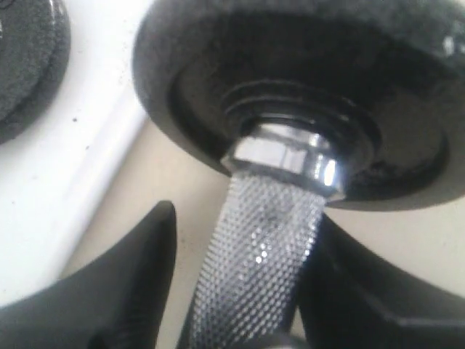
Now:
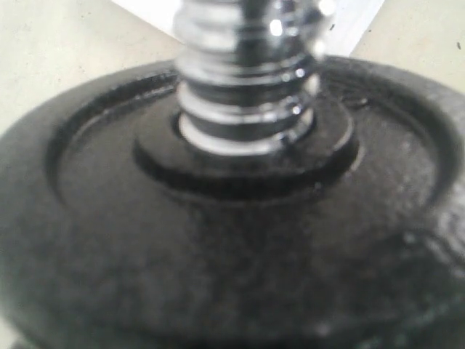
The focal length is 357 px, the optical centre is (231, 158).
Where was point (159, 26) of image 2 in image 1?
out of view
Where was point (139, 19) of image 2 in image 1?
out of view
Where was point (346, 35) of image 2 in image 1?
out of view
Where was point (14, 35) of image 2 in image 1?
out of view
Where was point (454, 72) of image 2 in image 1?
out of view
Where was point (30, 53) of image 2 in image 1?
out of view
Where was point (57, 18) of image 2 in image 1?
out of view
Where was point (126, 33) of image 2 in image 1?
out of view
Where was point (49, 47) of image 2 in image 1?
out of view
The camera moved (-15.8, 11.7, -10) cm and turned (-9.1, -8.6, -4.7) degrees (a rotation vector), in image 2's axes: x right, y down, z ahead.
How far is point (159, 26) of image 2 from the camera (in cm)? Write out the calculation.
Same point in image 1: out of view, so can't triangulate
Depth ≈ 26.4 cm
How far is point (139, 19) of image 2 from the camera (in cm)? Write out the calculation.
Same point in image 1: out of view, so can't triangulate
Depth ≈ 27.2 cm
